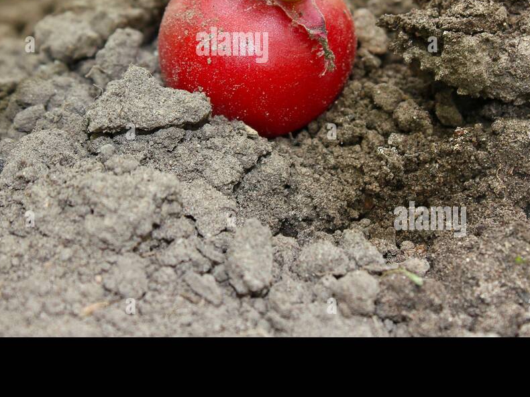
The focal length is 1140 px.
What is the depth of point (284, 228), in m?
0.181
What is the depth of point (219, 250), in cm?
17.1
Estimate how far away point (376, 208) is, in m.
0.185
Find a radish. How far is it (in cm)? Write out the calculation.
Position in the image: (253, 51)
Edge pixels: (162, 17), (342, 84)
Size in the image = √((342 - 162)² + (84 - 17)²) = 192 px
Actual size ≈ 3.1 cm
Depth = focal length · actual size / size in the image = 1140 · 3.1 / 192 = 18.4 cm
